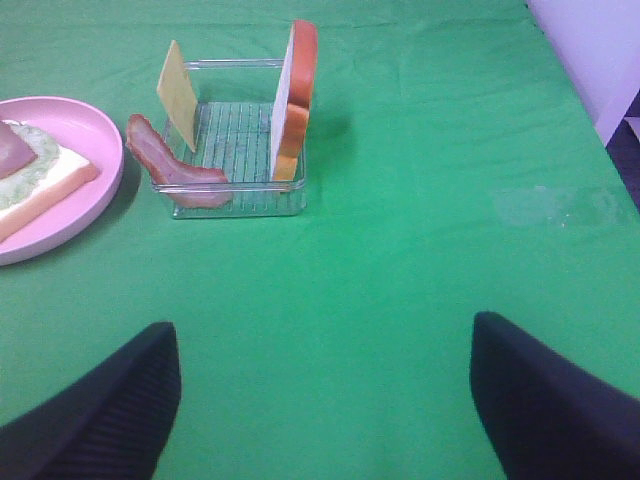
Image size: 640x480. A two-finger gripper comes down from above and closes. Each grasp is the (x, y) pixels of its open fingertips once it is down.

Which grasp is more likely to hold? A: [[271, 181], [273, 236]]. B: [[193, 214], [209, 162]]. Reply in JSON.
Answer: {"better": "B", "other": "off_balance"}

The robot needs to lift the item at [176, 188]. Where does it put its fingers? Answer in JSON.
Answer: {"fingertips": [[227, 217], [232, 165]]}

